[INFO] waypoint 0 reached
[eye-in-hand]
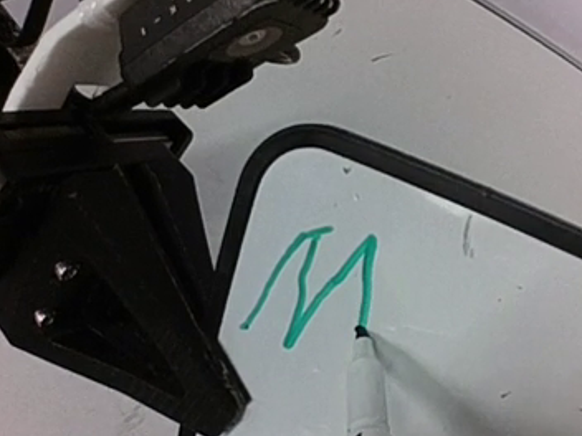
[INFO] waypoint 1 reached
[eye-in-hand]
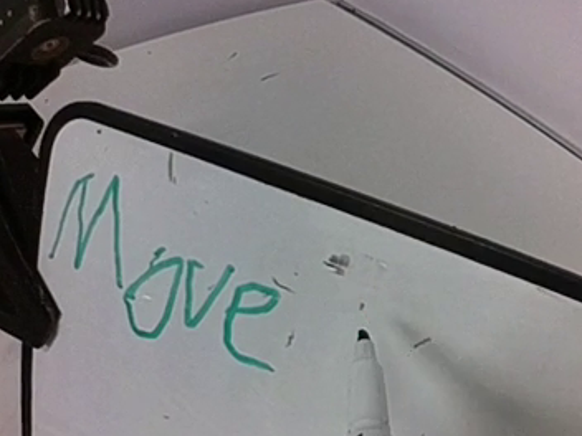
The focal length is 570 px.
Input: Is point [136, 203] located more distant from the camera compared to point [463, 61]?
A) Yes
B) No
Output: B)
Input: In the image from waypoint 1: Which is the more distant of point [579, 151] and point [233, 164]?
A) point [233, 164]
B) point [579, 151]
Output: B)
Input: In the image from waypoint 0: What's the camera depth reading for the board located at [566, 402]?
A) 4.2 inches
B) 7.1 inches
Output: A)
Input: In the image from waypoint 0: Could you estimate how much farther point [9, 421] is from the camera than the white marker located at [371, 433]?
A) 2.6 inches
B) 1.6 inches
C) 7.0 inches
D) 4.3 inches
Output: C)
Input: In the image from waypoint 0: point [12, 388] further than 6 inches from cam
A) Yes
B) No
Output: A)
